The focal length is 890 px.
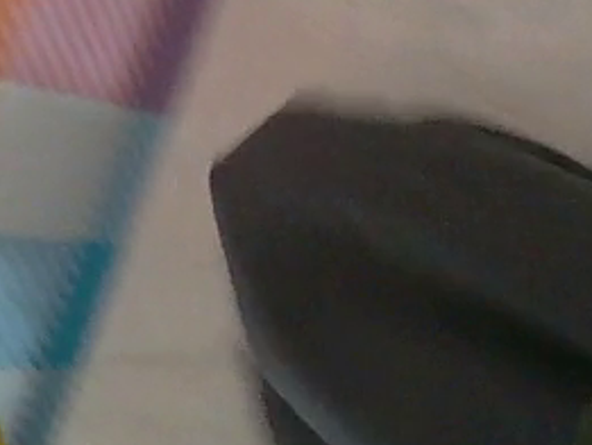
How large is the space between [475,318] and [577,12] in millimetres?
119

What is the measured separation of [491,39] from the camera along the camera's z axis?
13.77 inches

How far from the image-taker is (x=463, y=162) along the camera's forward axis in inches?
13.23

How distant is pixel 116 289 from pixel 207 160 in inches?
3.85

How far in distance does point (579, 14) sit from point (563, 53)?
0.050 ft

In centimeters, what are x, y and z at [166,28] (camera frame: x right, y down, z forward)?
(-7.8, -11.7, 52.5)

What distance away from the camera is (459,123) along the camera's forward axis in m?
0.357

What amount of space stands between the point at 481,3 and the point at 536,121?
2.21 inches

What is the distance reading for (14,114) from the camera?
18.96 inches

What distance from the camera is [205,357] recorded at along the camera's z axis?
0.448m

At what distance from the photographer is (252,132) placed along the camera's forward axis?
0.435 metres

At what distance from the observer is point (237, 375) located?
1.416 feet

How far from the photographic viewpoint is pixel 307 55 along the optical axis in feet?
1.370

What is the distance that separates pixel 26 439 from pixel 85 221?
147 mm

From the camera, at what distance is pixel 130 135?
54.0 cm

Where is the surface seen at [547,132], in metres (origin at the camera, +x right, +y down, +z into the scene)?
(0.093, -0.034, 0.331)

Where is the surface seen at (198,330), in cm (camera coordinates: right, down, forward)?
(-4.9, 5.3, 45.3)
